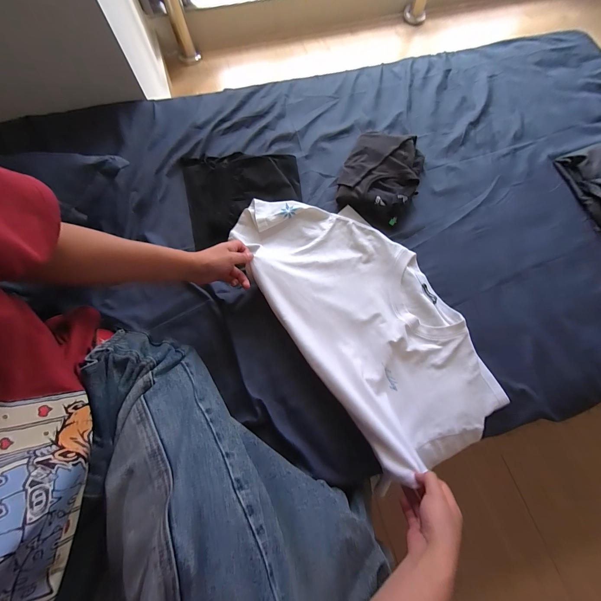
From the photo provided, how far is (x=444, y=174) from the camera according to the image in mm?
680

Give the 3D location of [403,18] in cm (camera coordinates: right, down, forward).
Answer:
(52.0, -141.8, 136.6)

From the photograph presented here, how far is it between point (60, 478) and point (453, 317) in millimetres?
607

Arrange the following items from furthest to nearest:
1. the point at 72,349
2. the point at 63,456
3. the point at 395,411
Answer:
1. the point at 395,411
2. the point at 72,349
3. the point at 63,456

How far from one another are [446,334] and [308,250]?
32.9cm

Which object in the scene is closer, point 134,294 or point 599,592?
point 134,294

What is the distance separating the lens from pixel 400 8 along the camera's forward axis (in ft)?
4.423

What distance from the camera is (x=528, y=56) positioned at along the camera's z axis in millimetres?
807

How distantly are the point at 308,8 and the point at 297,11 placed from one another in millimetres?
53

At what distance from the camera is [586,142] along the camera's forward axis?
0.692 metres

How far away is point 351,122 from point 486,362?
0.669 metres

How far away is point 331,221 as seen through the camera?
62.9 centimetres

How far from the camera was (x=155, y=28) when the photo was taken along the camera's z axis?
1.155 m

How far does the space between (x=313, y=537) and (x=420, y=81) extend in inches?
40.95

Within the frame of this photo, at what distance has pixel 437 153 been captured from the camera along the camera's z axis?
2.274 feet

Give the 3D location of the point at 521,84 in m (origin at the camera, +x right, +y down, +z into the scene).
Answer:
(0.631, -0.616, 0.774)

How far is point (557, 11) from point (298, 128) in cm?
186.9

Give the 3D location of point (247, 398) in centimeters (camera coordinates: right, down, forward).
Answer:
(-9.7, 18.1, 50.2)

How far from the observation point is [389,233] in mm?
620

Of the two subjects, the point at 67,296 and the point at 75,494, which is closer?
the point at 75,494

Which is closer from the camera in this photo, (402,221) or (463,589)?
(402,221)

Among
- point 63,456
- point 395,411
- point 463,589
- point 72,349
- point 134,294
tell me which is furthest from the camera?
point 463,589

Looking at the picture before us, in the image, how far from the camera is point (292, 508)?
33.1 cm
